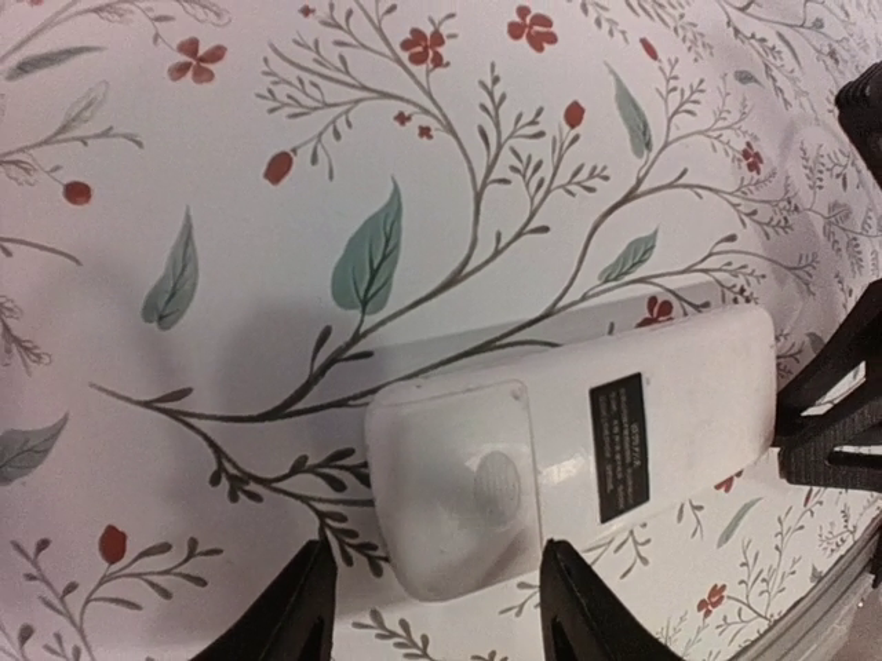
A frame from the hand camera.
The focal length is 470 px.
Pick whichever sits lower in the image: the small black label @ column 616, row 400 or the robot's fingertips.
The robot's fingertips.
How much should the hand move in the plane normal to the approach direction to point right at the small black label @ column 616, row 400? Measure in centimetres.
Right 4.3 cm / up 2.4 cm.
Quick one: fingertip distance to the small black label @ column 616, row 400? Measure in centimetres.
5.7 cm.
